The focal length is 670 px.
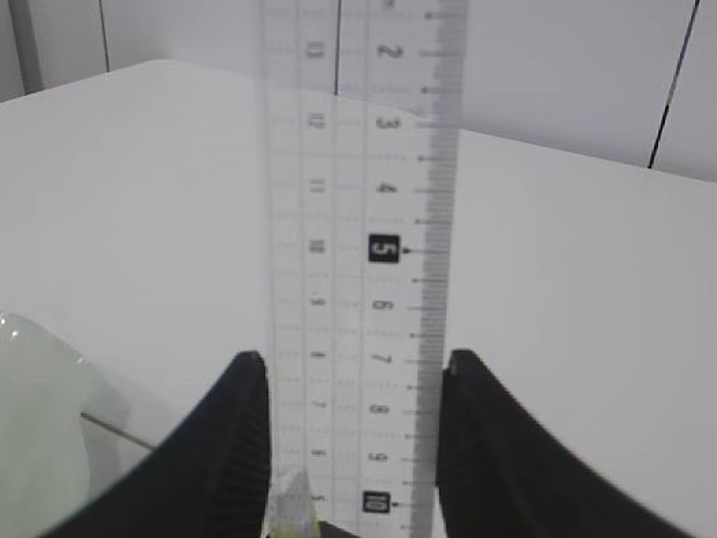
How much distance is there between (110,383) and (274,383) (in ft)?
0.993

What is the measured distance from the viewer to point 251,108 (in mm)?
819

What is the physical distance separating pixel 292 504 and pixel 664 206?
59.7 cm

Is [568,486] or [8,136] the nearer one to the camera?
[568,486]

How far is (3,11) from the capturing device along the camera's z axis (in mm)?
1048

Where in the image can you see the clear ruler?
(363, 201)

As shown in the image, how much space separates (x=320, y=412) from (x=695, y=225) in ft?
1.890

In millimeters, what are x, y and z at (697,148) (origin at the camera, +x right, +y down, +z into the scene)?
(358, -128, 711)

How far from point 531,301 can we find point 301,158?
40.8 centimetres

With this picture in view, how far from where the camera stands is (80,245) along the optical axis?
523 mm

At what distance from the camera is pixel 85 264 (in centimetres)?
50.1

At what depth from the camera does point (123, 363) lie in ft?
1.349

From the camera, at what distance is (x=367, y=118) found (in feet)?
0.341

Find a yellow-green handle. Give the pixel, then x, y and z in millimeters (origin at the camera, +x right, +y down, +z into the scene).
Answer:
(293,530), at (-13, 53, 141)

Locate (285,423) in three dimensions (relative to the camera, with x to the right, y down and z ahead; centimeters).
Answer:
(-1.4, 2.9, 12.9)

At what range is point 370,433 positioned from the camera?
0.415ft

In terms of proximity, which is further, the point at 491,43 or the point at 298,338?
the point at 491,43

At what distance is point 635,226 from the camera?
59.9 centimetres

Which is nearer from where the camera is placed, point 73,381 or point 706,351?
point 73,381
